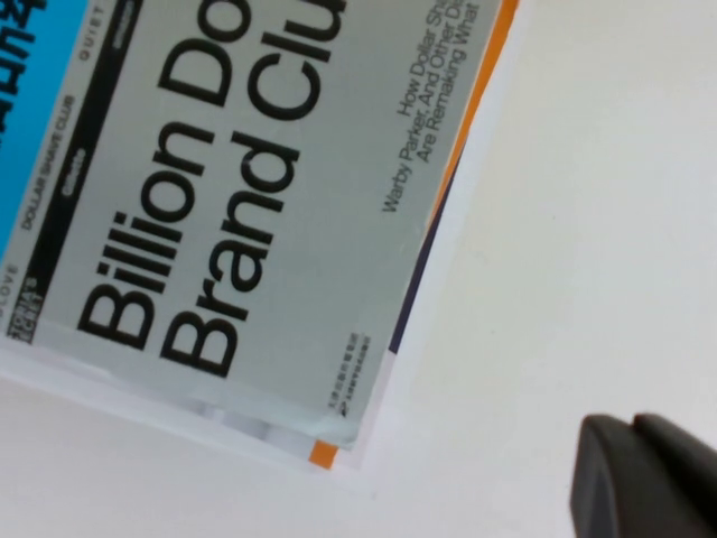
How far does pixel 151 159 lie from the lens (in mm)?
216

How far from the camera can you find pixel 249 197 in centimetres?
21.4

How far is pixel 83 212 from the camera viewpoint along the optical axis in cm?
21.7

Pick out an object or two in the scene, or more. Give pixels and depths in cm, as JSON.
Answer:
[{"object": "white table", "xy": [583, 224], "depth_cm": 28.8}]

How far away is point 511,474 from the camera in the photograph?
11.27 inches

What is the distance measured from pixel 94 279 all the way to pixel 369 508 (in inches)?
5.89

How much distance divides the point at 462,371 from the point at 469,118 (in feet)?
0.363

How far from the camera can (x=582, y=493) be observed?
0.114 metres

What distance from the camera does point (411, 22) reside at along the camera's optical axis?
0.211 m

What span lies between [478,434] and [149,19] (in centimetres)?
20.1

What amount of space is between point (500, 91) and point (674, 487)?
0.745 feet

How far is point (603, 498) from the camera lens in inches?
3.92

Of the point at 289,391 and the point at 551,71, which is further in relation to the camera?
the point at 551,71

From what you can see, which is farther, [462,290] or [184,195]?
[462,290]

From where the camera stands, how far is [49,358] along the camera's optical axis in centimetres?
21.7

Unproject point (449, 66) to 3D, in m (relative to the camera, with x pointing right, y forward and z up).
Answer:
(0.029, 0.209, 0.067)

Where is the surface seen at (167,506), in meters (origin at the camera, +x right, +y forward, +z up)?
(-0.081, 0.292, -0.094)
